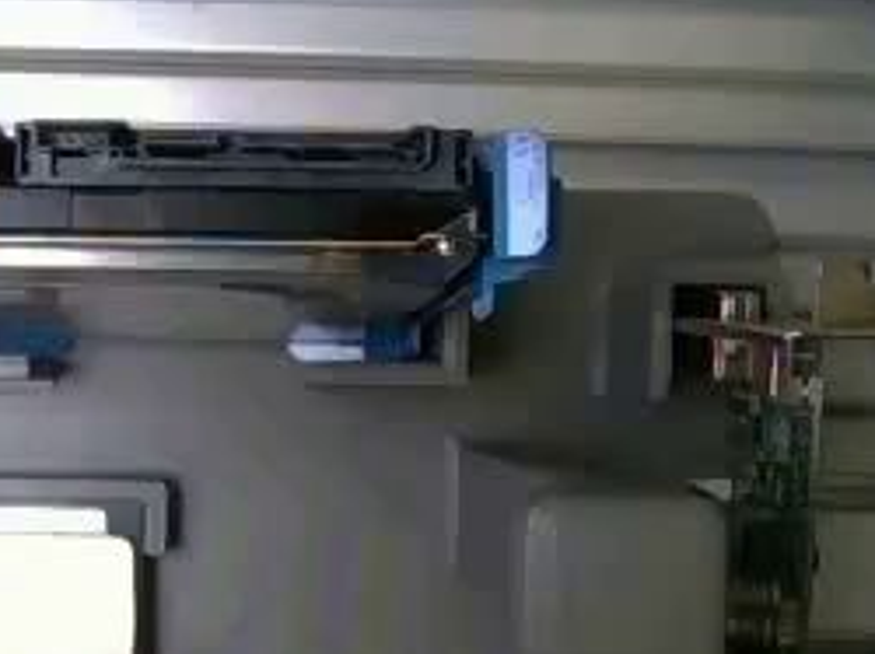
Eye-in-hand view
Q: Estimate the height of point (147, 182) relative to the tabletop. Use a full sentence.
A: Relative to the tabletop, the height of point (147, 182) is 155 millimeters.
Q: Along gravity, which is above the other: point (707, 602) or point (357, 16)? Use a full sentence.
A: The one that's higher is point (707, 602).
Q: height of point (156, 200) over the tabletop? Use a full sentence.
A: Relative to the tabletop, the height of point (156, 200) is 156 millimeters.
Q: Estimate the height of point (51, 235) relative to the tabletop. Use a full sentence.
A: Relative to the tabletop, the height of point (51, 235) is 156 millimeters.
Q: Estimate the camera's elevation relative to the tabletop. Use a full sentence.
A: The lens's height over the tabletop is 338 millimeters.
